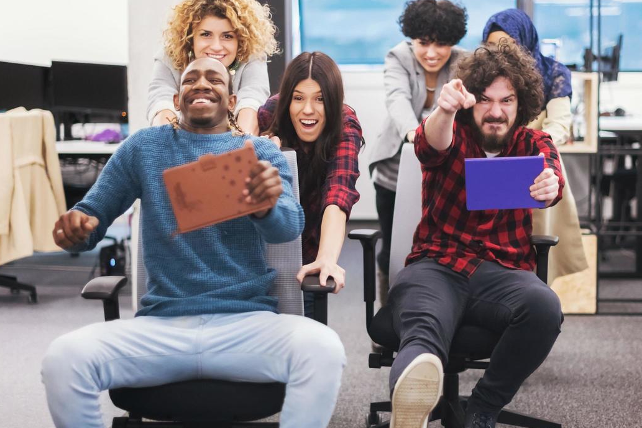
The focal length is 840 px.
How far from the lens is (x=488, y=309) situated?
7.01ft

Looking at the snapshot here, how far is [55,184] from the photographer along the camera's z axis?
4.46 metres

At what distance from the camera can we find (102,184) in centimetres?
194

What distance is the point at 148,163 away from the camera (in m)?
1.94

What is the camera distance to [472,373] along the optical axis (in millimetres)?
3232

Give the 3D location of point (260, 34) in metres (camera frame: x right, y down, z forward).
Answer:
(-0.18, -0.54, 2.51)

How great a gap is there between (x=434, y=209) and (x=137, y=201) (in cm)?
219

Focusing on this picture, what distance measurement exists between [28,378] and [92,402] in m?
1.72

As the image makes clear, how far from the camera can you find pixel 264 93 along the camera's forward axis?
2517 mm

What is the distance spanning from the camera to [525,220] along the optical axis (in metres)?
2.35

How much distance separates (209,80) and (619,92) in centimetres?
521

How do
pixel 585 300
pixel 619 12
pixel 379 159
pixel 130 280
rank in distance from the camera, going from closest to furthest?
pixel 379 159 < pixel 585 300 < pixel 130 280 < pixel 619 12

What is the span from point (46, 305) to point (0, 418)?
1.65 m

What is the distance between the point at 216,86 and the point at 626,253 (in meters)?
4.51

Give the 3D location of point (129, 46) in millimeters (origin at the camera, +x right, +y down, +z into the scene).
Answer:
(-908, -798, 4028)

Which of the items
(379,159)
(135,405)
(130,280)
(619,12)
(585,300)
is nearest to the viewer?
(135,405)

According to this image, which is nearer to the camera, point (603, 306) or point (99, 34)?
point (603, 306)

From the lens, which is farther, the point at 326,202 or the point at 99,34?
the point at 99,34

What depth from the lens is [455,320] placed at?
2135 millimetres

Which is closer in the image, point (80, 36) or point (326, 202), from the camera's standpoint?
point (326, 202)

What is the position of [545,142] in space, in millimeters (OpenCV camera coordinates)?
(643, -205, 2356)

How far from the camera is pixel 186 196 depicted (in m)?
1.69

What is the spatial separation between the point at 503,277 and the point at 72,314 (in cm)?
272
